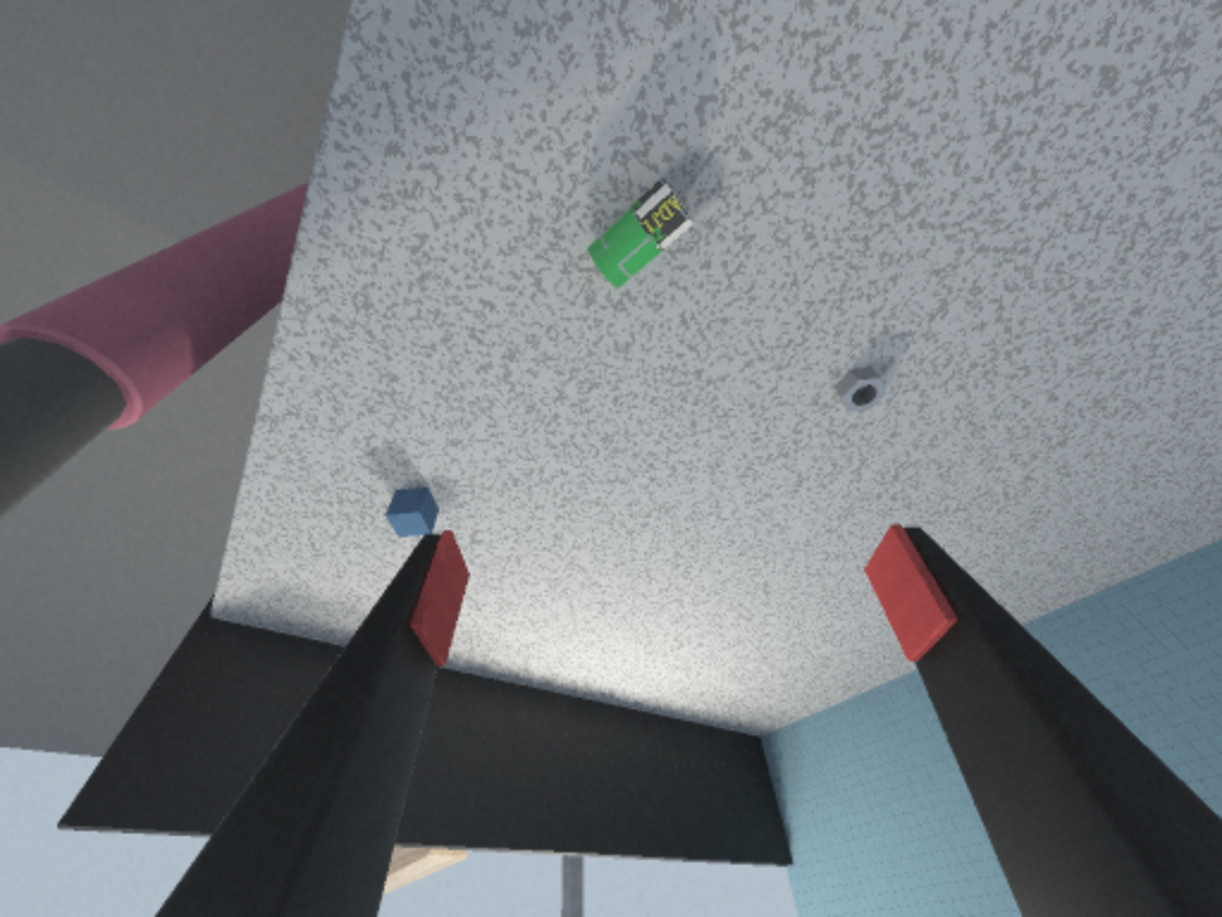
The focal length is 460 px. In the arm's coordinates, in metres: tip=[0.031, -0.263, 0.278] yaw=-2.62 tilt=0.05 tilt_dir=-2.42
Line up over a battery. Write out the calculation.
Battery: pixel (640, 235)
Going straight down, the gripper lands at: (613, 243)
Offset right in the image ≈ 0.016 m
Offset up in the image ≈ 0.006 m
Image right, in the arm's axes = (cos(yaw), sin(yaw)) = (cos(-2.62), sin(-2.62)) = (-0.867, -0.498)
Image up, in the arm's axes = (-sin(yaw), cos(yaw)) = (0.498, -0.867)
Move = offset right × image right + offset up × image up = 0.016 × (-0.867, -0.498) + 0.006 × (0.498, -0.867) = (-0.011, -0.013) m
New position = tip + move = (0.031, -0.263) + (-0.011, -0.013) = (0.020, -0.276) m
Length of the move = √((-0.011)² + (-0.013)²) = 0.017 m
Lined up already (within 0.02 m)? 0.017 < 0.02, so yes
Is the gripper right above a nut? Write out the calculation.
Nut: pixel (862, 395)
Going straight down, the gripper lands at: (613, 243)
Offset right in the image ≈ 0.215 m
Offset up in the image ≈ -0.139 m
Image right, in the arm's axes = (cos(yaw), sin(yaw)) = (cos(-2.62), sin(-2.62)) = (-0.867, -0.498)
Image up, in the arm's axes = (-sin(yaw), cos(yaw)) = (0.498, -0.867)
Move = offset right × image right + offset up × image up = 0.215 × (-0.867, -0.498) + (-0.139) × (0.498, -0.867) = (-0.256, 0.013) m
New position = tip + move = (0.031, -0.263) + (-0.256, 0.013) = (-0.225, -0.250) m
Length of the move = √((-0.256)² + 0.013²) = 0.256 m
Lined up (within 0.02 m)? 0.256 ≥ 0.02, so no
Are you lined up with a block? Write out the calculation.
Block: pixel (411, 512)
Going straight down, the gripper lands at: (613, 243)
Offset right in the image ≈ -0.193 m
Offset up in the image ≈ -0.228 m
Image right, in the arm's axes = (cos(yaw), sin(yaw)) = (cos(-2.62), sin(-2.62)) = (-0.867, -0.498)
Image up, in the arm's axes = (-sin(yaw), cos(yaw)) = (0.498, -0.867)
Move = offset right × image right + offset up × image up = -0.193 × (-0.867, -0.498) + (-0.228) × (0.498, -0.867) = (0.054, 0.294) m
New position = tip + move = (0.031, -0.263) + (0.054, 0.294) = (0.085, 0.031) m
Length of the move = √(0.054² + 0.294²) = 0.299 m
Lined up (within 0.02 m)? 0.299 ≥ 0.02, so no
